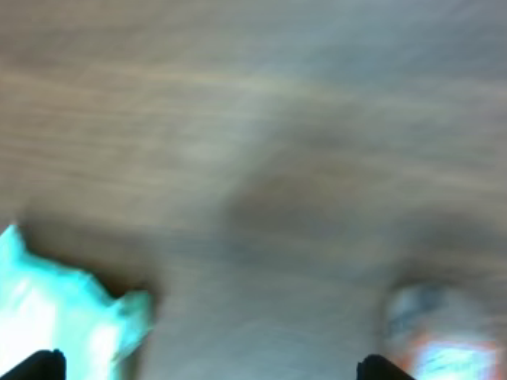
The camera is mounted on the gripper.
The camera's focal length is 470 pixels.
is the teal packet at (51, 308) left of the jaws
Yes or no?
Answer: yes
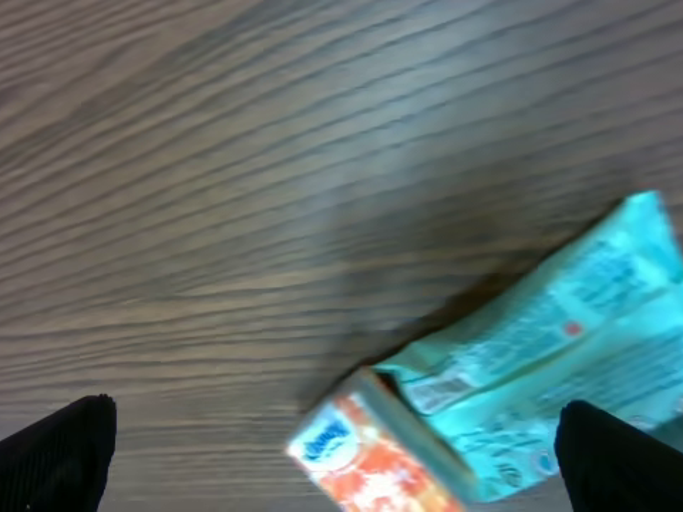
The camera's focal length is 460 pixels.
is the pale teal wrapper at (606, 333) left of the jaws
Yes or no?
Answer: no
